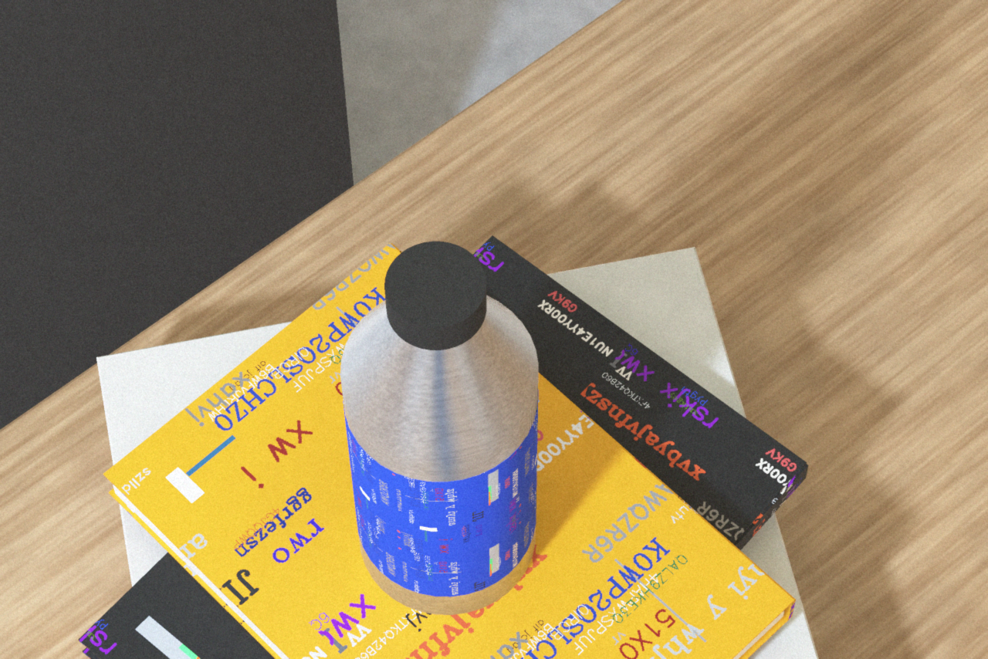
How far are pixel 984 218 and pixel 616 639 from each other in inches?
11.14

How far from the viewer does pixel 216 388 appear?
93.4 centimetres

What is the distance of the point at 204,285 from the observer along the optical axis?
70.34 inches

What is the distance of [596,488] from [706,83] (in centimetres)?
25.1

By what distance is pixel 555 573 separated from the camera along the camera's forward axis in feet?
2.94

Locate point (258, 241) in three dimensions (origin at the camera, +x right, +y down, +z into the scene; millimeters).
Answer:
(-163, -61, 1796)

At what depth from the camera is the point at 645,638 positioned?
0.88 meters

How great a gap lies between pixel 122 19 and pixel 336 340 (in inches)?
24.24

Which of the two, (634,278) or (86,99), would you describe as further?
(86,99)

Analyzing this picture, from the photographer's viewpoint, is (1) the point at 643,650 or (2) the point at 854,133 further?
(2) the point at 854,133

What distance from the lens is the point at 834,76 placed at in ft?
3.61

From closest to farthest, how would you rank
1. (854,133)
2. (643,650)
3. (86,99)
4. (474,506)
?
(474,506) → (643,650) → (854,133) → (86,99)

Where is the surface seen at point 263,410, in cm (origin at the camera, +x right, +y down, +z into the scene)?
(-8.3, 2.9, 93.0)

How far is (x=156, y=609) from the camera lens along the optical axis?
2.975ft

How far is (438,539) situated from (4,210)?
787 millimetres

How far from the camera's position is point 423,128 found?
211.4 centimetres

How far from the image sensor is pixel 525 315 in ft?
3.17
